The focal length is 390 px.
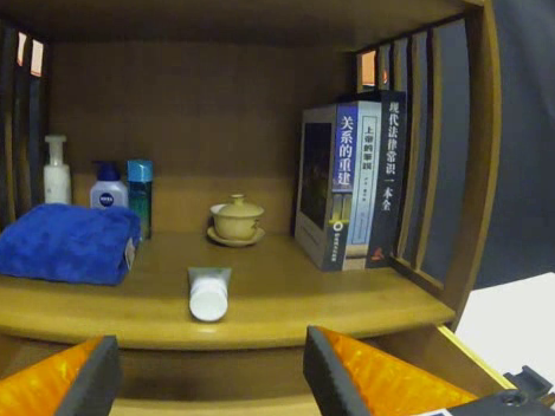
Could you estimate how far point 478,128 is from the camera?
1.196 feet

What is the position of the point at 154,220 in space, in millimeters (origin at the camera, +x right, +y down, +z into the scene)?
(-219, 27, 669)

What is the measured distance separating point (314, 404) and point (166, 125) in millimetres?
545

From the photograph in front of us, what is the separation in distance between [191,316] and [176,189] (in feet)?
1.117

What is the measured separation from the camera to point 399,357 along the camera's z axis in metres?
0.469

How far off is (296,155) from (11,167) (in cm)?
48.0

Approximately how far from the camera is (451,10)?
371 mm

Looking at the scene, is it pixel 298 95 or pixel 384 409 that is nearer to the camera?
pixel 384 409

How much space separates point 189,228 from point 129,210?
16.3 centimetres

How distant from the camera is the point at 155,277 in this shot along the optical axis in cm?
47.1

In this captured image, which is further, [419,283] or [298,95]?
[298,95]

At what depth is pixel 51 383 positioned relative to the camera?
95 mm

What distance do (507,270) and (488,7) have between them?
3.762 ft

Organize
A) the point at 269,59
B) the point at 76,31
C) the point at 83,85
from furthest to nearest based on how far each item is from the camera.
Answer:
the point at 269,59, the point at 83,85, the point at 76,31

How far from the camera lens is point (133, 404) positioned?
14.41 inches

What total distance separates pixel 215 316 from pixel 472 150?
1.085 ft

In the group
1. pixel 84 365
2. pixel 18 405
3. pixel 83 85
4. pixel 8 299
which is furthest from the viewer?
pixel 83 85

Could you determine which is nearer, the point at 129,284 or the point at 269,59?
the point at 129,284

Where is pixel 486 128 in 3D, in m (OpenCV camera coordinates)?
(0.221, -0.089, 0.353)

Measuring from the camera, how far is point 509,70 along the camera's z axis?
1.133 meters

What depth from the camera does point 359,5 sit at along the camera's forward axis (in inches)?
15.77

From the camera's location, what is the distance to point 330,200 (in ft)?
1.703

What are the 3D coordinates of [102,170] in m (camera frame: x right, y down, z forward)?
(-0.282, -0.068, 0.579)
